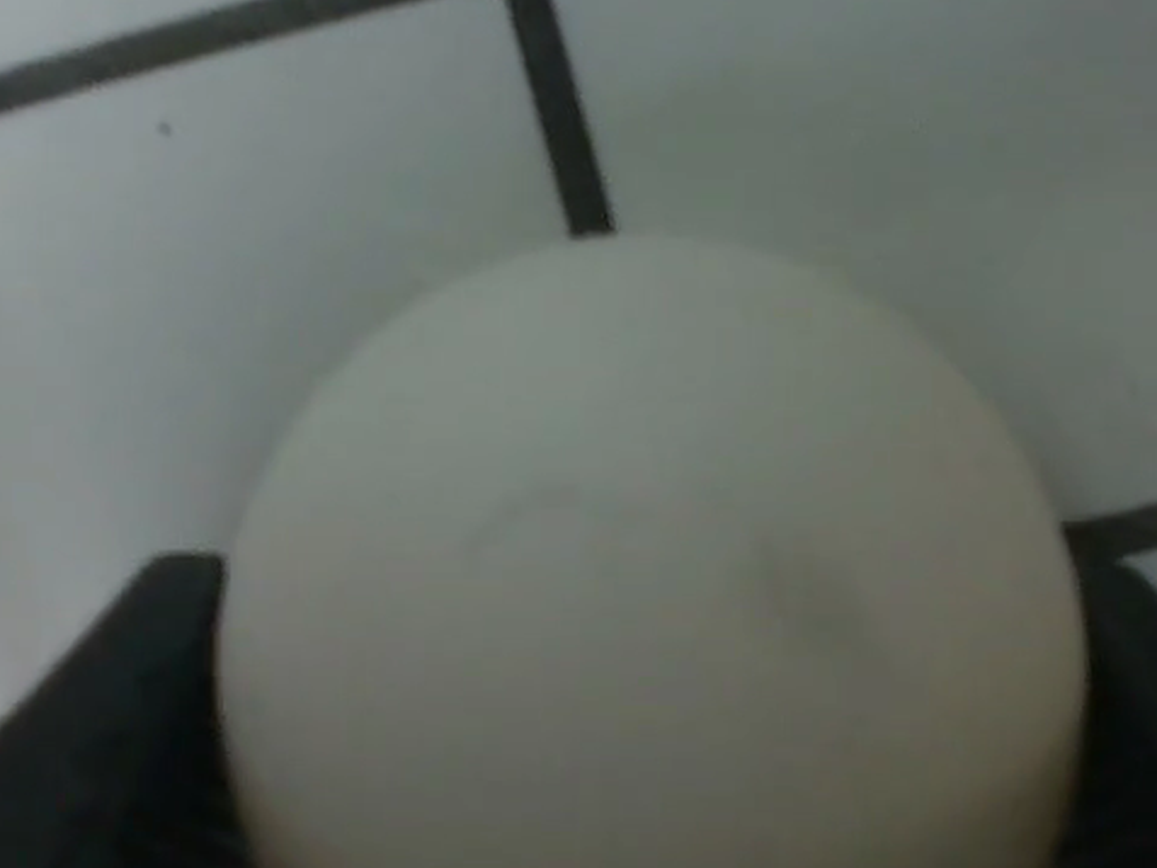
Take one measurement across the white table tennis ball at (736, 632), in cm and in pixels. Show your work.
Physical size ≈ 4.0 cm
Edge pixels: (219, 632), (1080, 632)
Apparent size = 1080 − 219 = 861 px
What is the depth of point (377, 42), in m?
0.120
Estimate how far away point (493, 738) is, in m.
0.092
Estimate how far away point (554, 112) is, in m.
0.119
